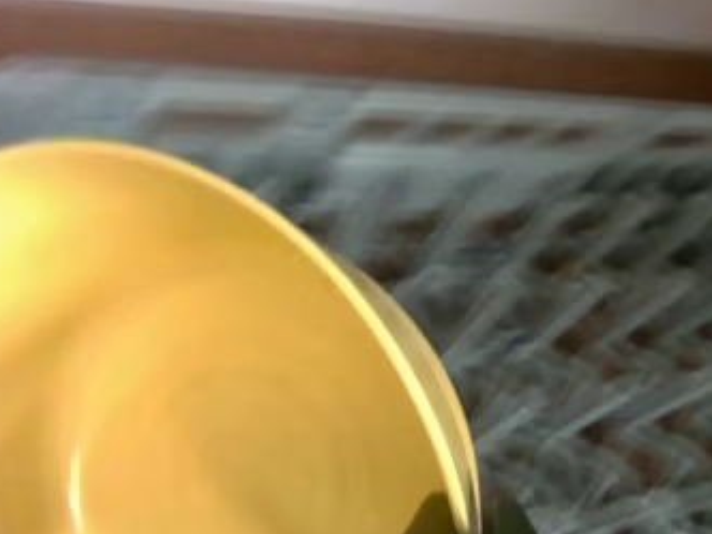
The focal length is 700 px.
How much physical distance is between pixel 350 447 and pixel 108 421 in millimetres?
58

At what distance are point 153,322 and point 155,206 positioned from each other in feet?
0.107

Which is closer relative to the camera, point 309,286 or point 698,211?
point 309,286

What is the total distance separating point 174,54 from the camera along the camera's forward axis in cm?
46.8

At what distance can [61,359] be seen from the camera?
0.161 m

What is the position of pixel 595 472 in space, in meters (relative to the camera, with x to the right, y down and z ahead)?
(0.134, 0.115, 0.373)

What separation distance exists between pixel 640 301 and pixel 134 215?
36.7 centimetres

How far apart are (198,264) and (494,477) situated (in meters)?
0.258

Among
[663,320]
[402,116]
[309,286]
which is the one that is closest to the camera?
[309,286]

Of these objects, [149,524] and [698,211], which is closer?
[149,524]

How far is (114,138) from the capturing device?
0.334m

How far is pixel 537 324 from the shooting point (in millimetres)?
408

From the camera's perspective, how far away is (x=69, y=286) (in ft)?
0.505

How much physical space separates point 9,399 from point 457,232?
296 millimetres

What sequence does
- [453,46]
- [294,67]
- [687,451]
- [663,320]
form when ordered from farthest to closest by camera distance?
[453,46]
[294,67]
[663,320]
[687,451]

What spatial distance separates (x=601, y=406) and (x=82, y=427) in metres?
0.310

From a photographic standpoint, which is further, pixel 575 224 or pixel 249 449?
pixel 575 224

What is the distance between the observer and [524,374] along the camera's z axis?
0.391 meters

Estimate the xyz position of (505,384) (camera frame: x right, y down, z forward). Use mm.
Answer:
(85, 67, 385)

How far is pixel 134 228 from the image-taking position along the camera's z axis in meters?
0.144

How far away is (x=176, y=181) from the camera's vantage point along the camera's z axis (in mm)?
128

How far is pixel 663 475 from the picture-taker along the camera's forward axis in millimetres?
382

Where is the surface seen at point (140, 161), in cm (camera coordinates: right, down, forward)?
(-3.6, -1.8, 12.4)
